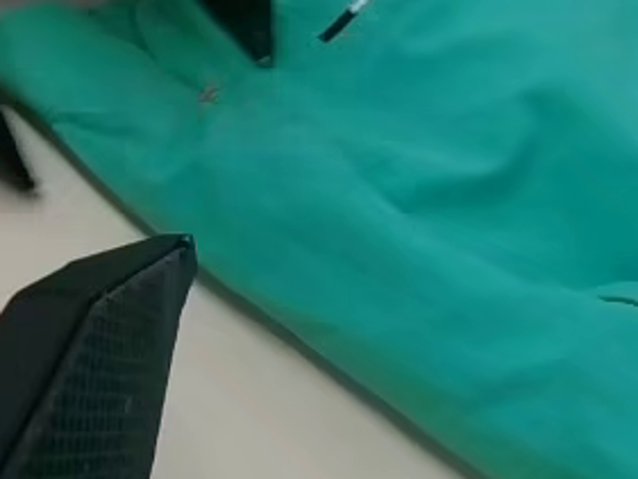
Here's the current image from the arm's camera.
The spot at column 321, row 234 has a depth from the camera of 215 mm.
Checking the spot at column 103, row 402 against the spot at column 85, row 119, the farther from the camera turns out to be the spot at column 85, row 119.
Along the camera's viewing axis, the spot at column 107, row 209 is 228 mm out.
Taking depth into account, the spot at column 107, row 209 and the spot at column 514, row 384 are 108 mm apart.
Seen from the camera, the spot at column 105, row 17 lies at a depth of 261 mm.
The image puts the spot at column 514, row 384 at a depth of 194 mm.
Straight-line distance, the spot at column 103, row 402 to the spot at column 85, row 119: 166 mm.
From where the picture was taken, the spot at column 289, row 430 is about 199 mm away.
